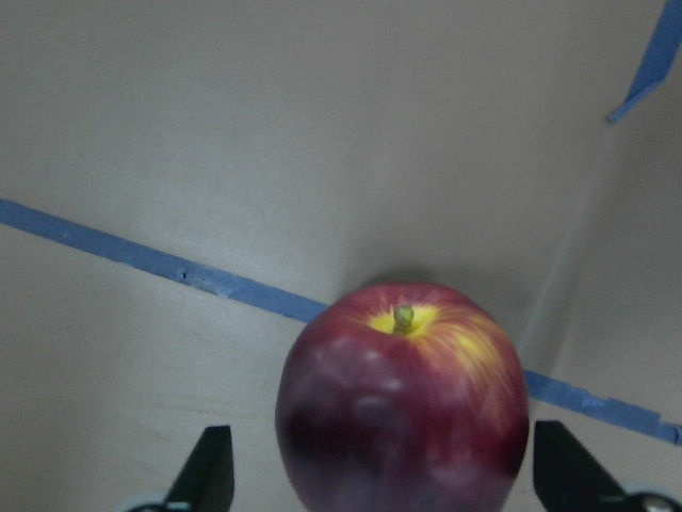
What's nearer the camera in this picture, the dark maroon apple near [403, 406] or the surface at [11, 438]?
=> Looks like the dark maroon apple near [403, 406].
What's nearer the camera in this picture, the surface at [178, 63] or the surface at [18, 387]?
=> Looks like the surface at [178, 63].
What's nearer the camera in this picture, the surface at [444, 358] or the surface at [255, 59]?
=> Looks like the surface at [444, 358].
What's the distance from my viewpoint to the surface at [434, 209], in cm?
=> Roughly 18.1 centimetres from the viewpoint.
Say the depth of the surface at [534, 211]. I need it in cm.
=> It's roughly 17.8 centimetres from the lens.
